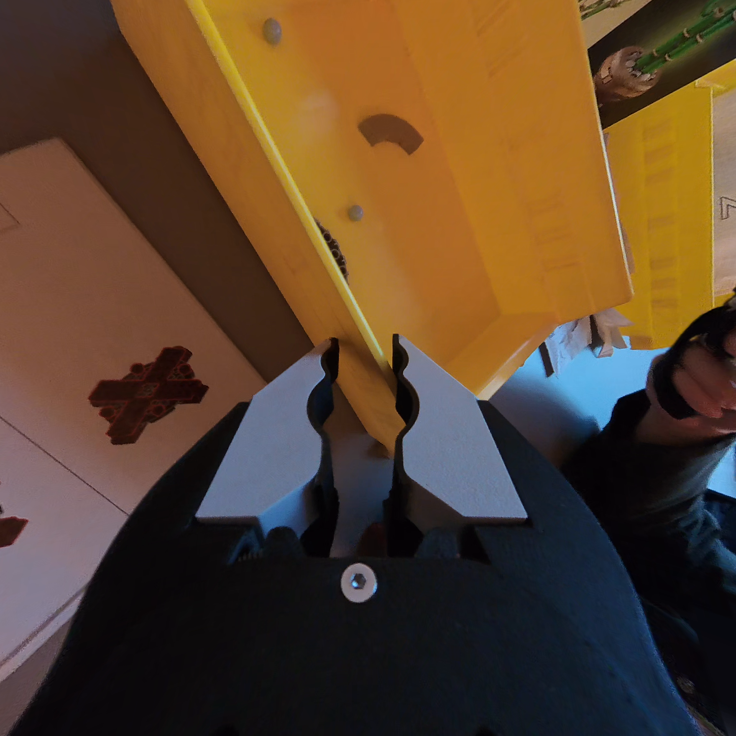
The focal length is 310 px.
Hey, which is nearer the camera, pixel 285,250 or pixel 706,24?

pixel 285,250

Say whether pixel 12,204 is located less than 0.3 meters from the camera that shot this.

yes

What is the depth value of pixel 535,268, in meters?

0.261

Please tell me the depth of pixel 708,67 as seen from the camera. Give it in meters.

0.259

how far apart pixel 12,204 and pixel 706,24
Give it in meters.

0.448

